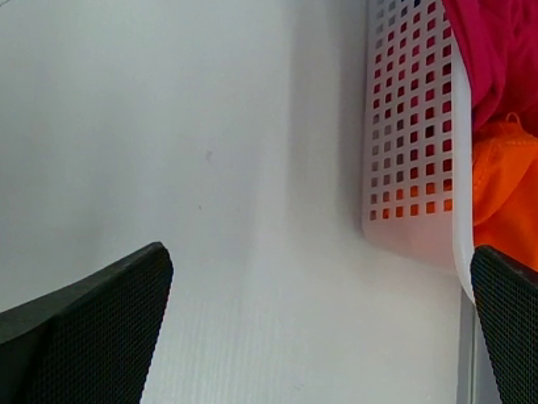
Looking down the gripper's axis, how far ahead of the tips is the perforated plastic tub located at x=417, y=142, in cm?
12.6 cm

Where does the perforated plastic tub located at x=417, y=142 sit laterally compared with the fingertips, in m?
right by 0.053 m

